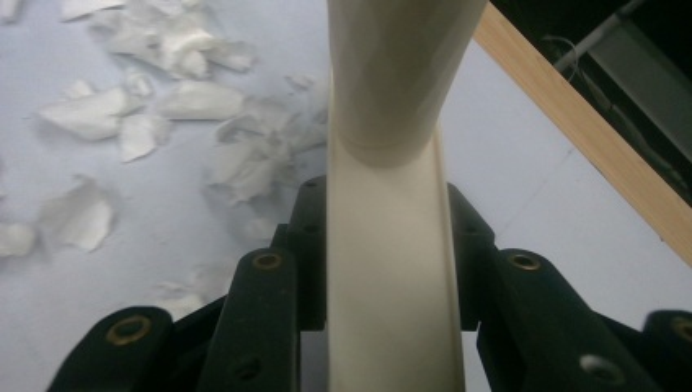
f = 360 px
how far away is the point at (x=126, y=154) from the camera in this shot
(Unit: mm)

Maybe 137mm.

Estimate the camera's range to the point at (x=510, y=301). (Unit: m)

Roughly 0.062m.

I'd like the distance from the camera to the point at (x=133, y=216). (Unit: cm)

The point at (x=133, y=216) sits about 12.9cm away.

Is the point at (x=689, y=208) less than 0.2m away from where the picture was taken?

No

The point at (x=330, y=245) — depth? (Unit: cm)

Roughly 7.9cm from the viewpoint.

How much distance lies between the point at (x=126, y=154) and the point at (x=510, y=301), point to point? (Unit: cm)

Roughly 14.1cm.

